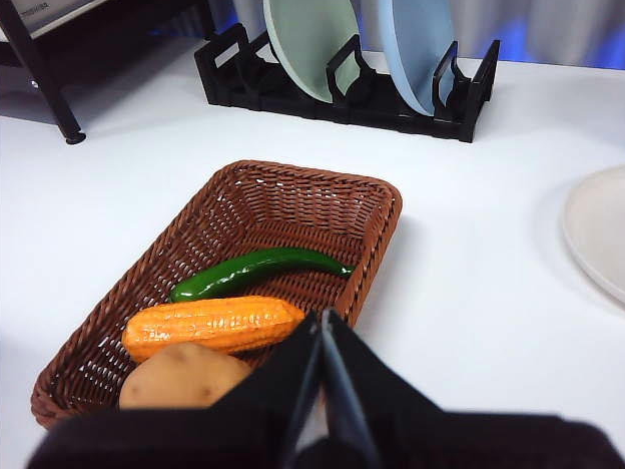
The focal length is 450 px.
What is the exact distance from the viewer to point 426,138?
585mm

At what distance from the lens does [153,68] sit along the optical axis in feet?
2.75

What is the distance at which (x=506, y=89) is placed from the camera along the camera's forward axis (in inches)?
25.60

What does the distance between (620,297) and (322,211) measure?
267 mm

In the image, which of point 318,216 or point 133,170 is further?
point 133,170

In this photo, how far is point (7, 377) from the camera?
392 millimetres

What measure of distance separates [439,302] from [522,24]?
511 millimetres

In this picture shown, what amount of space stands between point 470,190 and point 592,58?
14.46 inches

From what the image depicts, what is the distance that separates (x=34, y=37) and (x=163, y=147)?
201 millimetres

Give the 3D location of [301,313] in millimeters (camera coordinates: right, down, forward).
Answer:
(-8, 63, 359)

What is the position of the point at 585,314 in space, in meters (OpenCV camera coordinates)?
(0.227, 0.066, 0.372)

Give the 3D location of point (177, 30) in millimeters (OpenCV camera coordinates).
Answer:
(-276, -419, 940)

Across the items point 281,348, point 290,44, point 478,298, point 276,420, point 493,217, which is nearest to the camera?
point 276,420

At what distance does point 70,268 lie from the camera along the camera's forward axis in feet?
1.58

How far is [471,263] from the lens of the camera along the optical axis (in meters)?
0.43

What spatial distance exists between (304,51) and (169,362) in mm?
462

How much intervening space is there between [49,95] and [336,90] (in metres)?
0.39

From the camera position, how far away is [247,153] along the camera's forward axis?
604 millimetres

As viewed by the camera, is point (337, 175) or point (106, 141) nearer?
point (337, 175)

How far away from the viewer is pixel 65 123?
650mm

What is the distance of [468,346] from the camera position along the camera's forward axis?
14.36 inches

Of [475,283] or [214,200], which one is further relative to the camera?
[214,200]

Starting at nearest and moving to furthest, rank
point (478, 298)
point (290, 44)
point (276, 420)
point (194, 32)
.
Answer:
point (276, 420) < point (478, 298) < point (290, 44) < point (194, 32)
